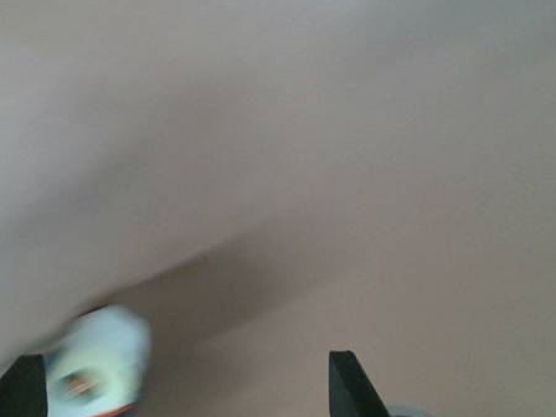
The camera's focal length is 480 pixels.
Q: How much higher or lower than the tool line is the can at 87,408, as seen by the wrist camera? No need to be exact.
A: About 11 centimetres down.
Q: Which way should the end effector shift to line up with the can at 87,408, left or right?
A: Left, I think.
Q: How far forward along the approach axis does the can at 87,408 sit relative to the gripper's fingertips? No need to be exact.
A: About 15 centimetres along the axis.
